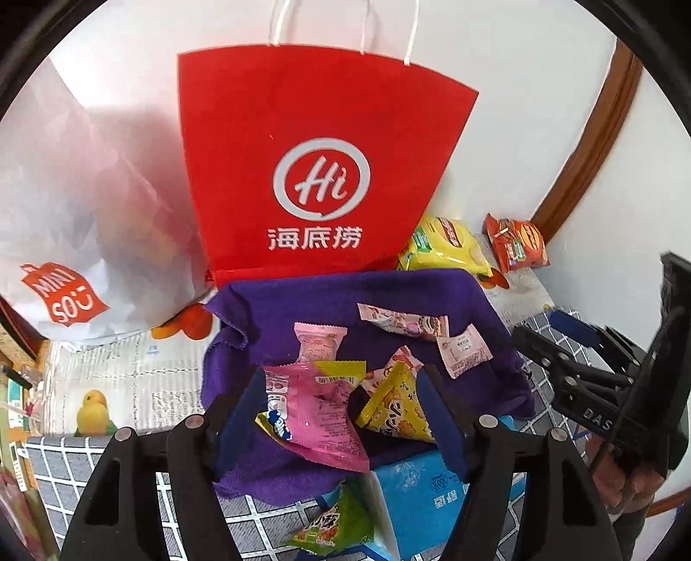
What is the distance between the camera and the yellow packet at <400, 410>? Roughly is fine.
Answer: Roughly 20 cm.
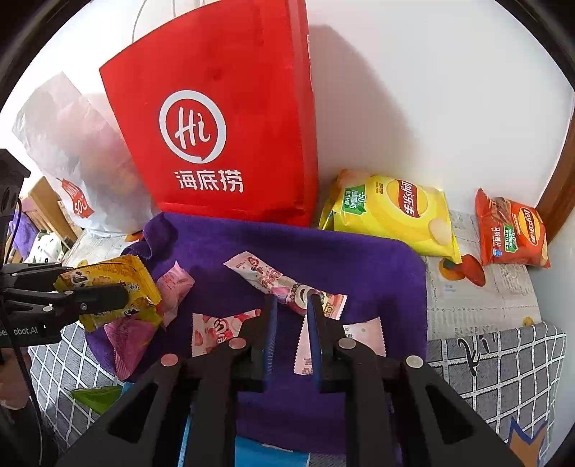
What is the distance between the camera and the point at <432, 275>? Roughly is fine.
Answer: Roughly 23 cm.
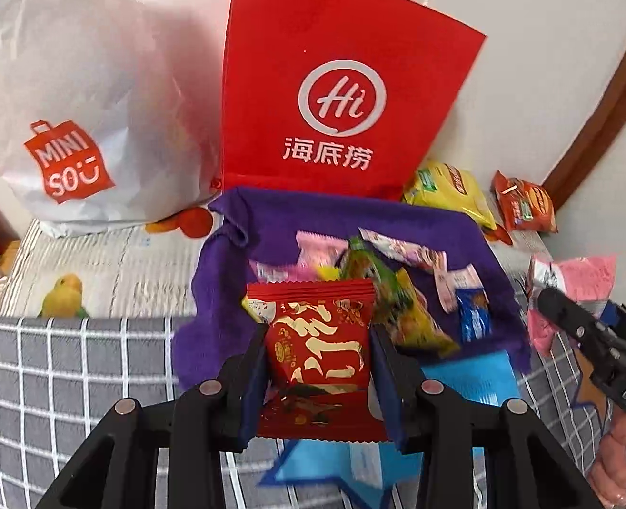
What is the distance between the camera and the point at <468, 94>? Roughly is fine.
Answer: Roughly 35 cm.
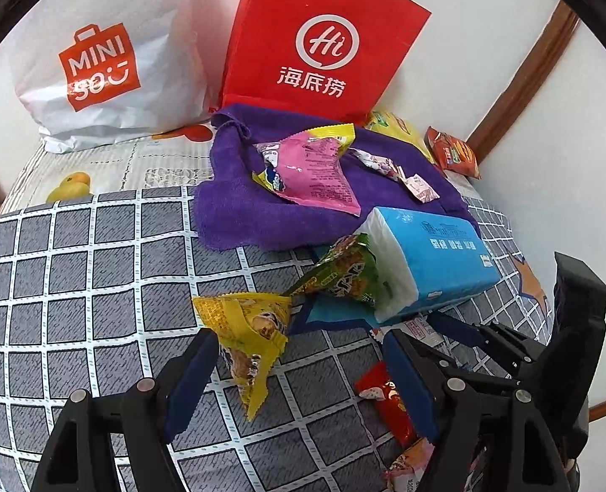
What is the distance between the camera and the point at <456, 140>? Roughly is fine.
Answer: Roughly 56 cm.
